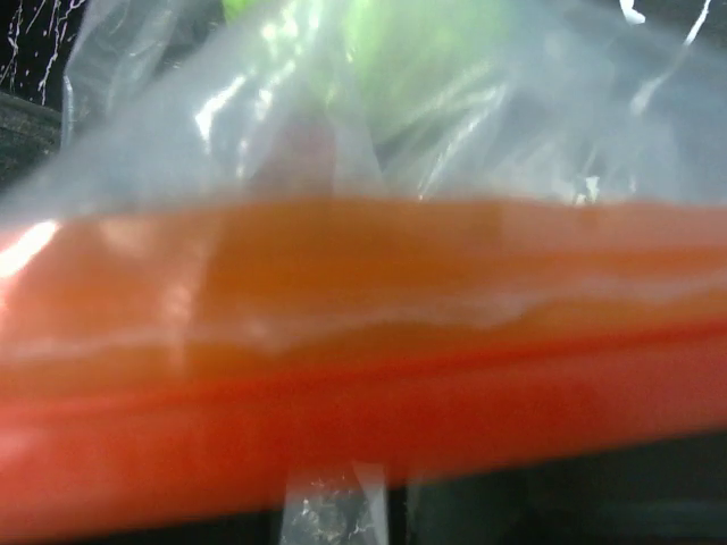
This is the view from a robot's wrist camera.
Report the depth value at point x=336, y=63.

161 mm

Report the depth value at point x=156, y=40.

193 mm

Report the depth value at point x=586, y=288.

109 mm

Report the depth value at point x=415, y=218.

131 mm

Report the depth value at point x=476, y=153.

145 mm

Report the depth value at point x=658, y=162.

127 mm

